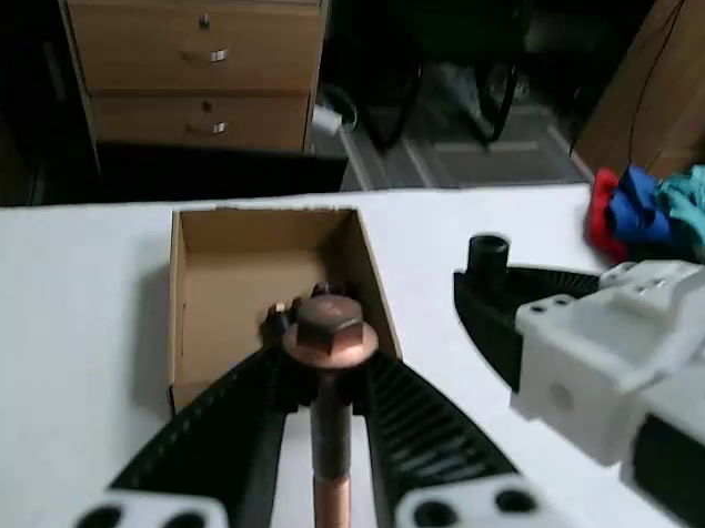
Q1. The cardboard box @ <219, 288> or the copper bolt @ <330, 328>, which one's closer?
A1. Should be the copper bolt.

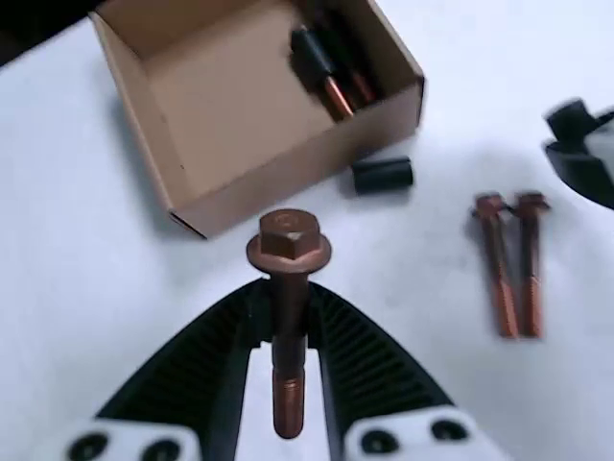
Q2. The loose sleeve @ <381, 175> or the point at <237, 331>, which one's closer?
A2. Should be the point at <237, 331>.

